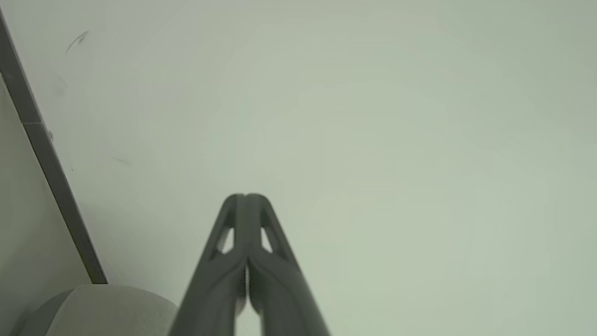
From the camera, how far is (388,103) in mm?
761

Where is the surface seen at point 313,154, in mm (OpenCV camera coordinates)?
(31, -31, 817)

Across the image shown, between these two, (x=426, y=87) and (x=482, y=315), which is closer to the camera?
(x=426, y=87)

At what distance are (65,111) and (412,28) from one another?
2.319 ft

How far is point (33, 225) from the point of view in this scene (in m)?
0.78

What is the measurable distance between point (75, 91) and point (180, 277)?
561mm

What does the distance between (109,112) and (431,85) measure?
653 mm

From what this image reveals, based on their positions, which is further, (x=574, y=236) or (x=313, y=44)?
(x=574, y=236)

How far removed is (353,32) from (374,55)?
0.06 meters

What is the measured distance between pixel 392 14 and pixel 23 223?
873 millimetres

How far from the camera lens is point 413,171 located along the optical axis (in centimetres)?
85.0

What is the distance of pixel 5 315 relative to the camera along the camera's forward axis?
0.69 m

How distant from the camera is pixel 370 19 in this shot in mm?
675

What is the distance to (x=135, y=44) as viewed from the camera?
660mm

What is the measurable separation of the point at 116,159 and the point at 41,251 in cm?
30.0

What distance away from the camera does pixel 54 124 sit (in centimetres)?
72.9

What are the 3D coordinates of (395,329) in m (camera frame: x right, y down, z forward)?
(0.280, 0.474, 1.144)

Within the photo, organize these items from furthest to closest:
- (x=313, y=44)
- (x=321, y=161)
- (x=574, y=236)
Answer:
(x=574, y=236)
(x=321, y=161)
(x=313, y=44)

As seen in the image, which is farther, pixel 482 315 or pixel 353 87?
pixel 482 315

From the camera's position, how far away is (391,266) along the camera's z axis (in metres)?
1.00

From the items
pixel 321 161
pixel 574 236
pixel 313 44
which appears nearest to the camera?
pixel 313 44

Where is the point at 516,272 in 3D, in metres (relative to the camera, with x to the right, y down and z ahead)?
(0.557, 0.267, 1.026)

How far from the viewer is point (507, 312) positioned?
3.642 ft
